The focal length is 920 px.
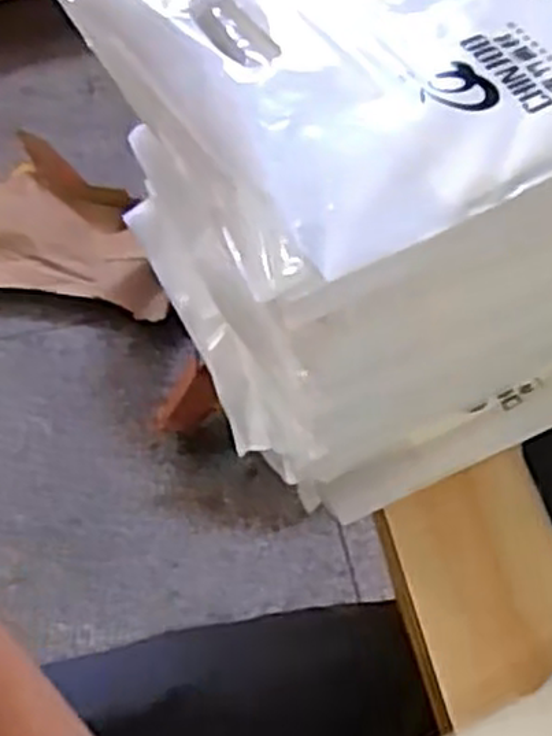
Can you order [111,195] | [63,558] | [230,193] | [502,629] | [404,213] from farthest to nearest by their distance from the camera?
[111,195], [63,558], [502,629], [230,193], [404,213]

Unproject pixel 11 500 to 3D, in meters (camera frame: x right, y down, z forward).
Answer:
(-0.399, 0.200, 1.522)

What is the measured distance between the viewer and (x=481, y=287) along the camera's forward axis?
43.4 cm

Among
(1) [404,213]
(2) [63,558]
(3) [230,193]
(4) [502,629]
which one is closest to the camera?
(1) [404,213]

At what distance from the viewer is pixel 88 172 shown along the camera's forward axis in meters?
1.920

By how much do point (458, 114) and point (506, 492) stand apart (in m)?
0.254

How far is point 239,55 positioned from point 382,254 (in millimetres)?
140

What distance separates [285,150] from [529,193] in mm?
106

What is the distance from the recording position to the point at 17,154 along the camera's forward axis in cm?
193.5

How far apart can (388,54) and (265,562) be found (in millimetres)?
1080

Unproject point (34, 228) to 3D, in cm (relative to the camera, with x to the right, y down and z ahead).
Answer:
(-42.7, -25.9, 173.7)

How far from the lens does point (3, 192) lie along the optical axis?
1.778 m

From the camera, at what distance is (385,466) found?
56.2 cm

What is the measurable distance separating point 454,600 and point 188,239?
0.950 ft

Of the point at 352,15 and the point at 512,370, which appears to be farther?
the point at 512,370

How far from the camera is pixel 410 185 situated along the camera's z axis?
0.371 m

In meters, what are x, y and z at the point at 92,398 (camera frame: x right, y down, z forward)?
(-0.297, 0.045, 1.607)

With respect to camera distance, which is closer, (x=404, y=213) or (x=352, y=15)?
(x=404, y=213)

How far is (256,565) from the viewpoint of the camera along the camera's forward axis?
1400 millimetres

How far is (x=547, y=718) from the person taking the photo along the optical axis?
467 millimetres

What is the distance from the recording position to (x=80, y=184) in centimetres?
181.5

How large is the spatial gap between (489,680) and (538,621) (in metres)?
0.044

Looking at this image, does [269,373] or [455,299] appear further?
[269,373]
